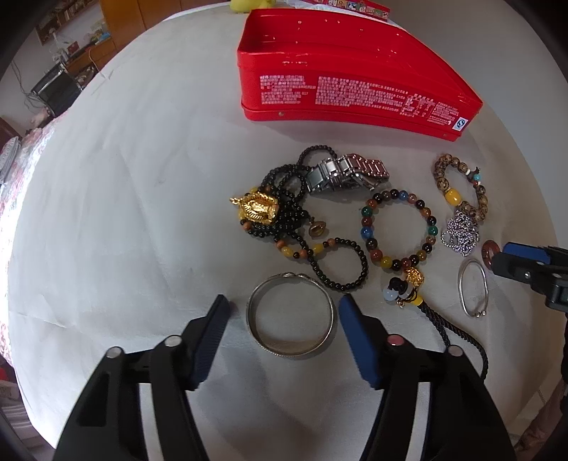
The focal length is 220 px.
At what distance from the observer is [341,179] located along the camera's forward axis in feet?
0.450

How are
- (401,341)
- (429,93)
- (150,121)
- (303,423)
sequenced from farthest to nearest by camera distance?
(150,121) → (429,93) → (303,423) → (401,341)

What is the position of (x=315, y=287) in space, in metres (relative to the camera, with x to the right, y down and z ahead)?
(0.018, 0.027, 0.125)

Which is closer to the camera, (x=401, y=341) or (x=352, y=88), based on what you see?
(x=401, y=341)

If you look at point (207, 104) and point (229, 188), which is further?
point (207, 104)

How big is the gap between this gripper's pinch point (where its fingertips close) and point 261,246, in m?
0.035

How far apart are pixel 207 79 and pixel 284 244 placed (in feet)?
0.738

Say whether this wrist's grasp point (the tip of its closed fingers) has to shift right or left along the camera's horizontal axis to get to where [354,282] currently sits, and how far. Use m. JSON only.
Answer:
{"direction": "right", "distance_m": 0.042}

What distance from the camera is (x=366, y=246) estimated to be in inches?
5.24

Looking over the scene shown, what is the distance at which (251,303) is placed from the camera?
120 mm

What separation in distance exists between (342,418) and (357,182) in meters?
0.156

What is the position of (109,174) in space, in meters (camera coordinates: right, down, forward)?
(-0.164, -0.063, 0.148)

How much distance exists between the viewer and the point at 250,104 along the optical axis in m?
0.152

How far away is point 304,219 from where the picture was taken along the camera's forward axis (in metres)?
0.140

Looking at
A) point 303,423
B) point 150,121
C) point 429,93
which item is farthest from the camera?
point 150,121

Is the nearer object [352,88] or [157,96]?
[352,88]

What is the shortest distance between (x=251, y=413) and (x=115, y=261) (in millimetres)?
137

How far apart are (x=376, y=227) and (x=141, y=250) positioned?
16.4 centimetres

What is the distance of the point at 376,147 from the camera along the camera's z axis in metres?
0.164

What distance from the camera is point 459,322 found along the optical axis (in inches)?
4.62

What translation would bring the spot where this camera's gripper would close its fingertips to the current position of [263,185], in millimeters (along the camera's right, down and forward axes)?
(-14, -72, 10)

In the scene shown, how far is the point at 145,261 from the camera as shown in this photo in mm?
125

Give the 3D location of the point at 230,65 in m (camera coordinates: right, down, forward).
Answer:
(-0.069, -0.226, 0.205)

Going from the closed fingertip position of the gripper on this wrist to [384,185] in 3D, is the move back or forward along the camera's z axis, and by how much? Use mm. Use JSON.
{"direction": "forward", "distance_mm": 21}

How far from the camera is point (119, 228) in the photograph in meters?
0.132

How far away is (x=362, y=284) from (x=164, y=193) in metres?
0.151

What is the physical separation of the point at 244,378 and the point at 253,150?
0.513 ft
